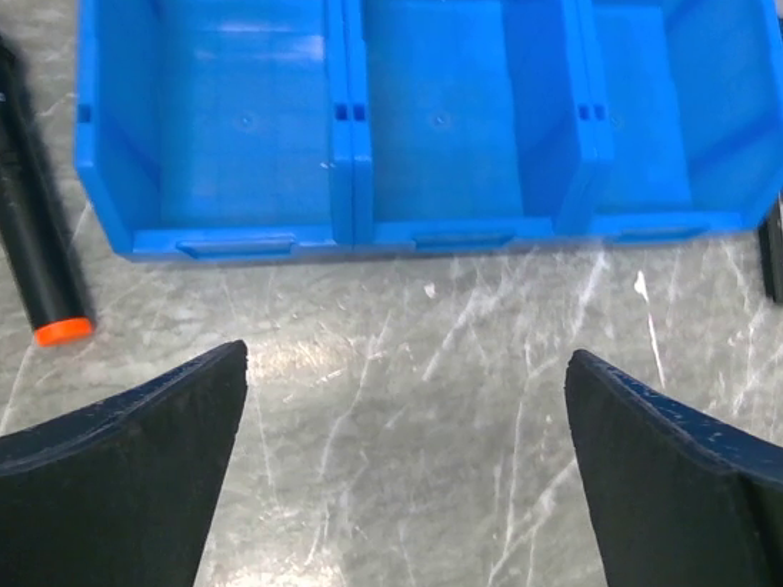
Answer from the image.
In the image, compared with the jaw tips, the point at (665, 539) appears lower.
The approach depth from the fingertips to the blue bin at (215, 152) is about 10.6 in.
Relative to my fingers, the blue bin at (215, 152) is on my left.
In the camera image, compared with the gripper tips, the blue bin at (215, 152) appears higher.
